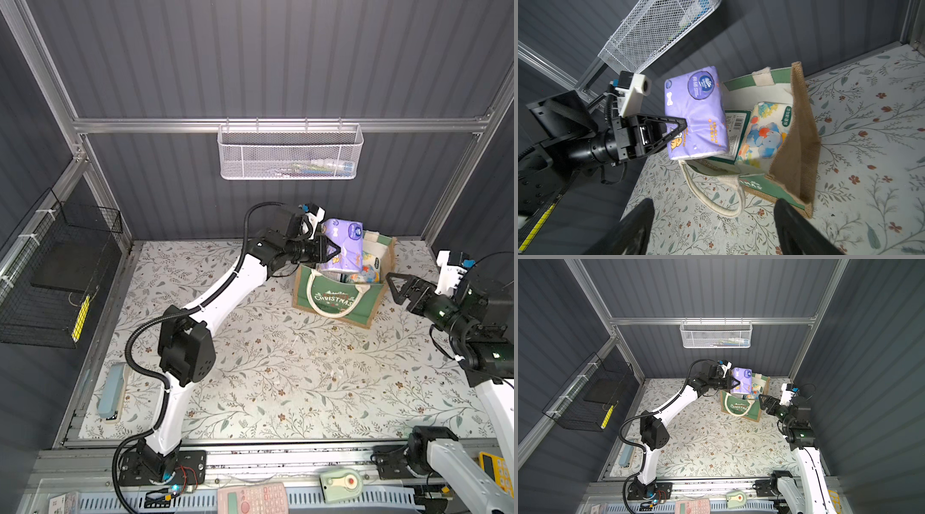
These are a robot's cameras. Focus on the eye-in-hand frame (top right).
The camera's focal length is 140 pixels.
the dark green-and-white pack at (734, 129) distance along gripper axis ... 24.5 cm.
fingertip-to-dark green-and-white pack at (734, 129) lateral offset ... Right 4.5 cm.
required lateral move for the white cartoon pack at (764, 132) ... Right.
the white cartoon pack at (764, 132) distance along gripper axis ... 17.5 cm.
